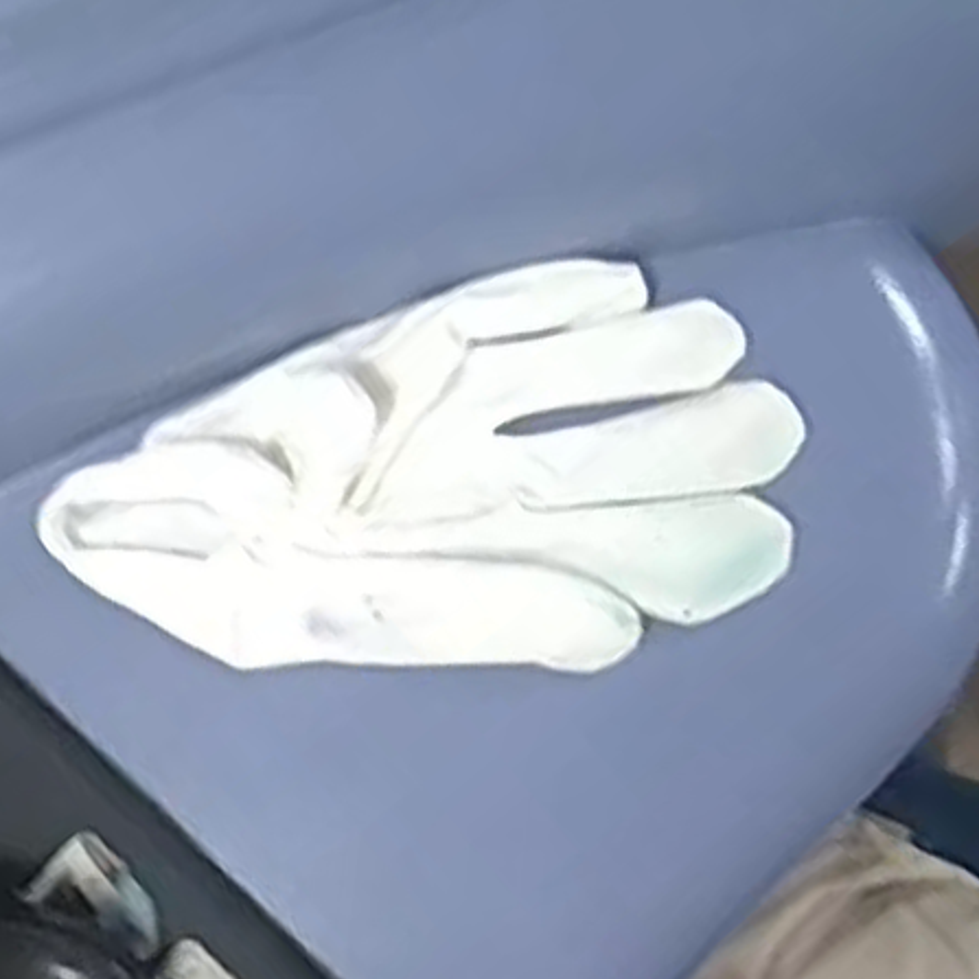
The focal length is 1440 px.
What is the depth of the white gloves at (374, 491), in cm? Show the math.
Edge pixels: (83, 584), (743, 326)
True size ≈ 15.6 cm
Size in the image = sqrt((743 - 83)^2 + (584 - 326)^2) = 709 px
Depth = focal length * true size / size in the image = 1440 * 15.6 / 709 = 31.7 cm
